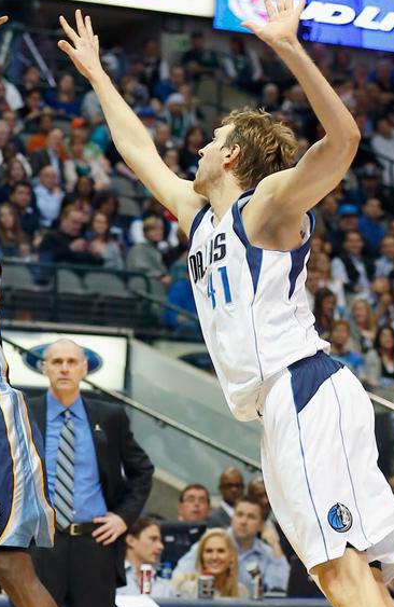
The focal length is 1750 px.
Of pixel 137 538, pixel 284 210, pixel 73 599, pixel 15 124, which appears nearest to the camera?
pixel 284 210

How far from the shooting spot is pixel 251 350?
5.87 metres

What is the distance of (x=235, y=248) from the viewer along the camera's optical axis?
5.94 meters

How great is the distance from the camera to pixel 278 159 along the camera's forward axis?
247 inches

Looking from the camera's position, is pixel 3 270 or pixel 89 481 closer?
pixel 89 481

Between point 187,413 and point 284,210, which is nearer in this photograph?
point 284,210

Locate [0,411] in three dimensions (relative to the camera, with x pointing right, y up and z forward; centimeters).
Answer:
(-72, -40, 644)

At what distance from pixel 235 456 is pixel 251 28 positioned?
9.95 m

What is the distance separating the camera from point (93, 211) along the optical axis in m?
18.6

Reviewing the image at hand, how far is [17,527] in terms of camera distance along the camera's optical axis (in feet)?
20.8

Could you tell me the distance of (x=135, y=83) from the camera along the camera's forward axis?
2222 cm

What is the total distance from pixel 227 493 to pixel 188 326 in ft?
12.1

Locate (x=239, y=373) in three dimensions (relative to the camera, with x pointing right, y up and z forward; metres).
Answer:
(0.14, -0.23, 5.88)

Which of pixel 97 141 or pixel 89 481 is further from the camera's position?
pixel 97 141

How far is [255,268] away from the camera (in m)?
5.88

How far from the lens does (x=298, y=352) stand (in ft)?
19.3

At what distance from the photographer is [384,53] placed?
27.4m

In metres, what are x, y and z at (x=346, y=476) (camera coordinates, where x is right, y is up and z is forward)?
(0.49, -0.56, 5.73)

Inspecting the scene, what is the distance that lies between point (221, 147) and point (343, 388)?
1.01 metres

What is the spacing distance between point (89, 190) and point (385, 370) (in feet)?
12.1

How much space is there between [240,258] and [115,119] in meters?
1.18

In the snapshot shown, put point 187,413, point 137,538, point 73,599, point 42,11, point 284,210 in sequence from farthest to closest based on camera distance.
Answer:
point 42,11, point 187,413, point 137,538, point 73,599, point 284,210

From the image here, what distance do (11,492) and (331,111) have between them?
1850 millimetres
